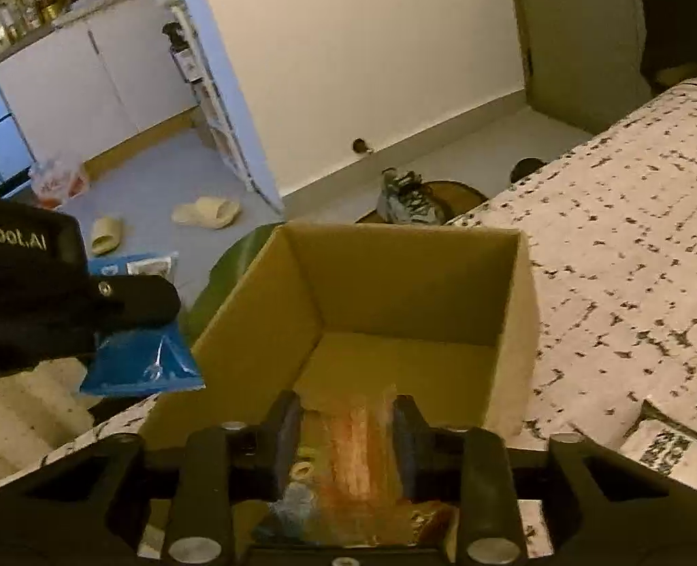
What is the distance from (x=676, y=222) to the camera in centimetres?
36.1

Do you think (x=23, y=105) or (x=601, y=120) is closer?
(x=601, y=120)

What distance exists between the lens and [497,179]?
133.2cm

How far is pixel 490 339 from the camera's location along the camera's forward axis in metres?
0.315

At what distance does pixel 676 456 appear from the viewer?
0.208m

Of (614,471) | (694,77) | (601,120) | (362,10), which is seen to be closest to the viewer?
(614,471)

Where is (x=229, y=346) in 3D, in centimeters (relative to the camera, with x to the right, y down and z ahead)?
(-6.7, 3.6, 28.1)

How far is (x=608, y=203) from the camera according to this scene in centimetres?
40.0

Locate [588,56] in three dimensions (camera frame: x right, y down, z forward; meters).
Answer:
(0.708, -0.667, 1.272)

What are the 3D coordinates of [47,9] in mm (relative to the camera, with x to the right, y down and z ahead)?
(-1500, -1364, 1941)

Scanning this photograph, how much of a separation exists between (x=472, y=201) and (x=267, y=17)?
69.8cm

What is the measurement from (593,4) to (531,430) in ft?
4.462

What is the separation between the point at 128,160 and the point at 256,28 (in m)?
1.354

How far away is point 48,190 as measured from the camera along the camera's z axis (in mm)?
1993

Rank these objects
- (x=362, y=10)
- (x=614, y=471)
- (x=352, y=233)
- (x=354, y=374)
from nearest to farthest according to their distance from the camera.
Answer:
(x=614, y=471), (x=352, y=233), (x=354, y=374), (x=362, y=10)

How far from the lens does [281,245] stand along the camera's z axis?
324 mm

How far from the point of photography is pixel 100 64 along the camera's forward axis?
1.990 metres

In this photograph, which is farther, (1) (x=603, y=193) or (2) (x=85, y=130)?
(2) (x=85, y=130)

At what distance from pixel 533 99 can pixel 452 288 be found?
60.50 inches

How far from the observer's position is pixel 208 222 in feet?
4.809

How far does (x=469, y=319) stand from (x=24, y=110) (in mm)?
2415

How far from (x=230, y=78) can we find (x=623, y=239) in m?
1.125

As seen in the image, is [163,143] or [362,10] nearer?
[362,10]
